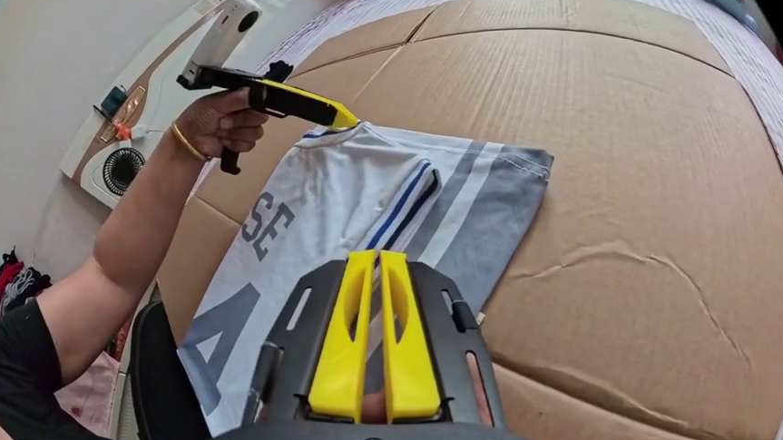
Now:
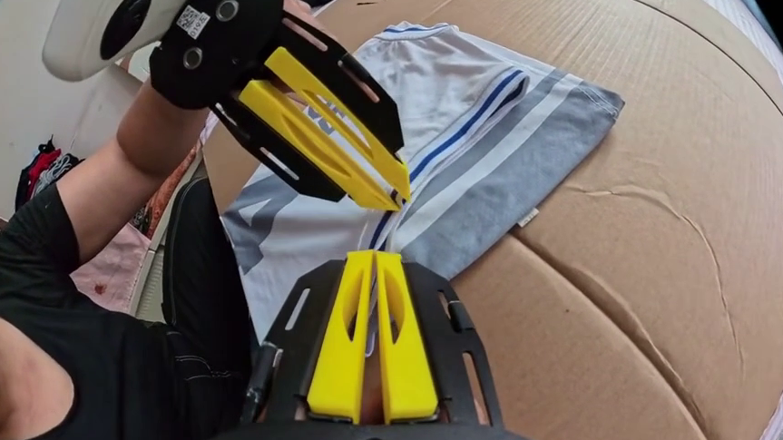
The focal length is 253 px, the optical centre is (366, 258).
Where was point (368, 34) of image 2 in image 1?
[290, 142]
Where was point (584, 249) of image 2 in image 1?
[544, 341]
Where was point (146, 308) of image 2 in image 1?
[125, 433]
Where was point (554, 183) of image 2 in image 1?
[495, 278]
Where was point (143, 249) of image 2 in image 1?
[114, 372]
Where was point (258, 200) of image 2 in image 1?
[211, 333]
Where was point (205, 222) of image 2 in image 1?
[165, 351]
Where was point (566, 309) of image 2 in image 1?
[538, 412]
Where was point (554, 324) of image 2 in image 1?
[528, 431]
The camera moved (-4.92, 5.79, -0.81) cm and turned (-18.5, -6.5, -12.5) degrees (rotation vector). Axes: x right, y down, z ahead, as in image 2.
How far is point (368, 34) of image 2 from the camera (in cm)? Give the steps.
Same point in image 1: (290, 142)
Lens distortion: too large to triangulate
Depth ≈ 51.2 cm
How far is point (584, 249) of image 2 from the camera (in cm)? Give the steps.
Same point in image 1: (544, 341)
Lens distortion: too large to triangulate
Depth ≈ 19.6 cm
